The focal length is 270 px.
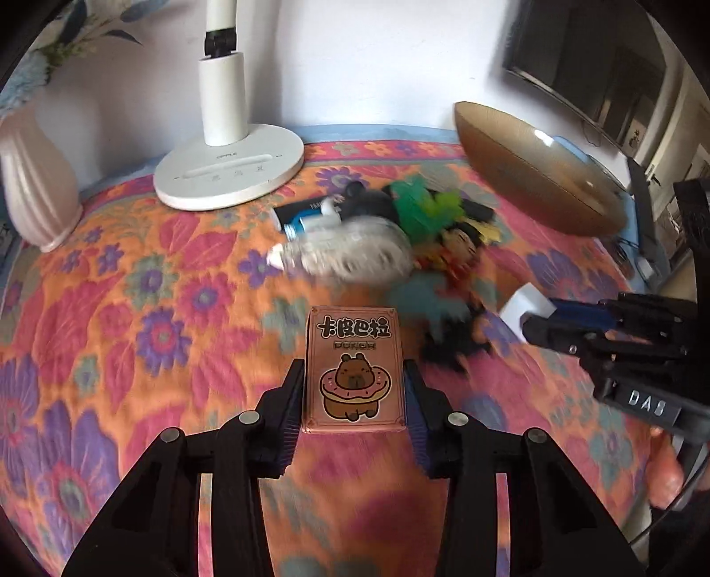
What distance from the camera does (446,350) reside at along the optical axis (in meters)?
0.146

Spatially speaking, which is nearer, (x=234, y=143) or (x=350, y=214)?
(x=350, y=214)

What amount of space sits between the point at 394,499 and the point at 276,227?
0.182m

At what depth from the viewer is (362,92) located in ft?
1.023

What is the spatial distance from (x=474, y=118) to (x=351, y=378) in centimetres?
39.0

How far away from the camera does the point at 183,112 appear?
0.235 meters

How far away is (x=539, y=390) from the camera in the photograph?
13.9cm

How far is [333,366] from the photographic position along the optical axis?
0.348 feet

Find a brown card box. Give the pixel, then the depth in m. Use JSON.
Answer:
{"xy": [355, 368], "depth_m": 0.106}

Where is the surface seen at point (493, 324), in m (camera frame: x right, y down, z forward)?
(0.095, 0.018, 0.164)

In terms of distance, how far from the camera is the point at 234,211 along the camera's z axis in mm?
194

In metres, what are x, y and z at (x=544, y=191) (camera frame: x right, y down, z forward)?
(0.168, -0.092, 0.181)

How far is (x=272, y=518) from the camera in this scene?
0.089 meters

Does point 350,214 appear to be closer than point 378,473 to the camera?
No

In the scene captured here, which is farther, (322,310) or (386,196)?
(386,196)

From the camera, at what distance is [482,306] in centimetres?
17.2

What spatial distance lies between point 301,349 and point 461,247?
120mm

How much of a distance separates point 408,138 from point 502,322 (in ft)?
0.848
